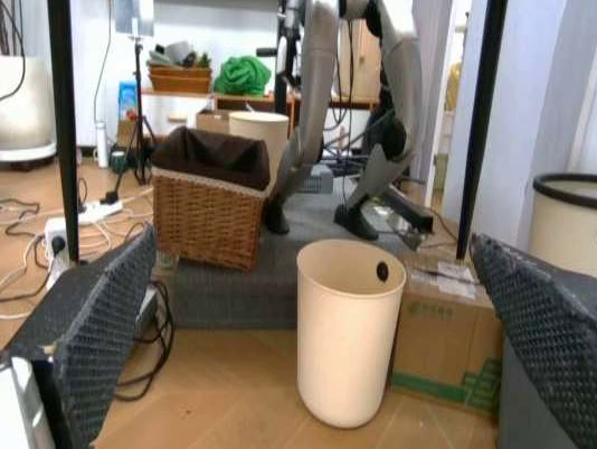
Q: Say the depth of the surface at (64, 113). Report lengths in feet. A rough figure will do.
A: Around 3 ft
Q: How far away from the viewer does the surface at (526, 128) sit? Report lengths in feet. A rough figure will do.
A: Around 5 ft
Q: Camera distance of the surface at (8, 68)? Report lengths in feet. A rough figure will do.
A: Around 6 ft
Q: Between the surface at (121, 148) and the surface at (524, 309), which is nearer the lens?
A: The surface at (524, 309)
Q: Which one is deeper in the image, the surface at (448, 420) or the surface at (337, 194)?
A: The surface at (337, 194)
Q: How far apart, point to point, are the surface at (526, 128) and the surface at (64, 113)? Report lengths in feet. A rough figure will do.
A: Around 5 ft
